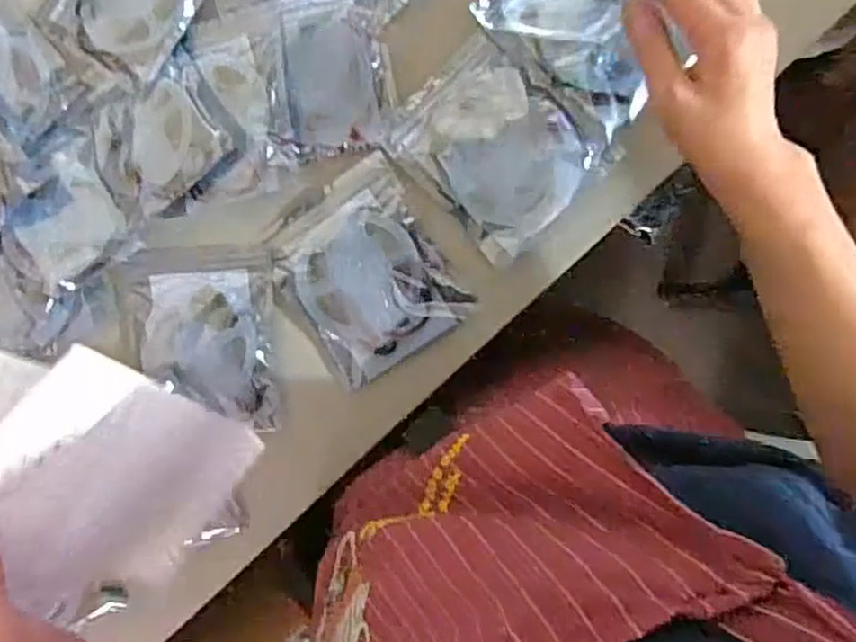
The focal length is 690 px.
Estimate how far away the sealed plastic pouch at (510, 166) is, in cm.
52.9
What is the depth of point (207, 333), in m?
0.559
